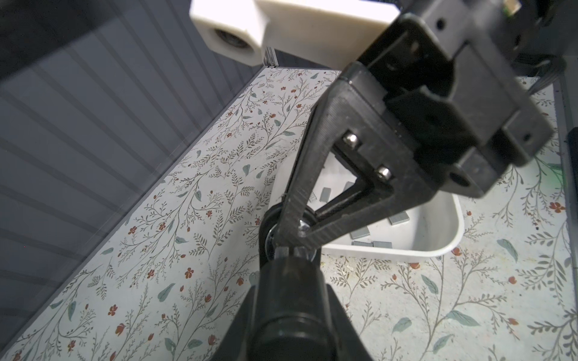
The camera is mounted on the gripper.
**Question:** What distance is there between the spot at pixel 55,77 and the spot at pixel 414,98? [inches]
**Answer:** They're about 21.7 in apart.

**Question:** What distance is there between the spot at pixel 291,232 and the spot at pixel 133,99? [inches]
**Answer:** They're about 21.1 in apart.

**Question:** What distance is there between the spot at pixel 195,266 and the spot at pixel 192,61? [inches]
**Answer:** They're about 19.2 in apart.

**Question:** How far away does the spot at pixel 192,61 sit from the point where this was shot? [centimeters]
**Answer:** It's roughly 54.3 cm from the lens.

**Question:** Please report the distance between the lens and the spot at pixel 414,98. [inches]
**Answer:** 2.8 in from the camera.

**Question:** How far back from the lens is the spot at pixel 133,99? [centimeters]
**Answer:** Around 45.7 cm.

